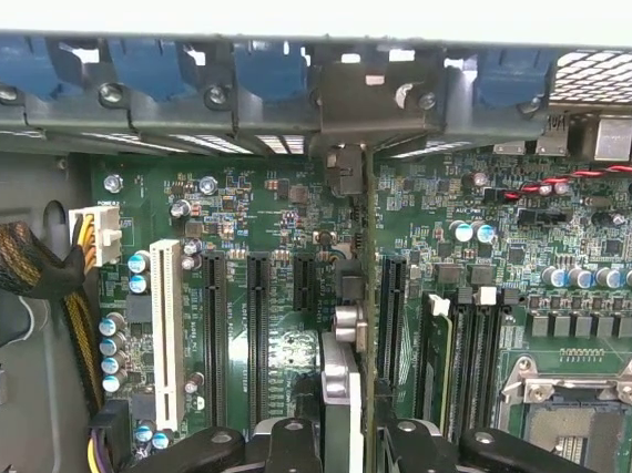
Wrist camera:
From the camera, how far is the CPU socket @ <567, 413> in centimeters? No need to be exact. Leave out the unit.
21
From the camera, how far is the point at <572, 268> in centimeters? No need to be exact. Leave out the unit.
20
From the camera, how far is the point at <613, 232> in centimeters? No need to be exact. Leave out the unit.
20
From the camera, how far is the point at <458, 109> in centimeters? No need to be exact. Leave out the unit.
9
From the camera, how far is the point at <212, 238> in centimeters? No need to be exact. Leave out the unit.
20
From the camera, how far is the point at <34, 244> in centimeters? No need to be exact. Leave out the unit.
14
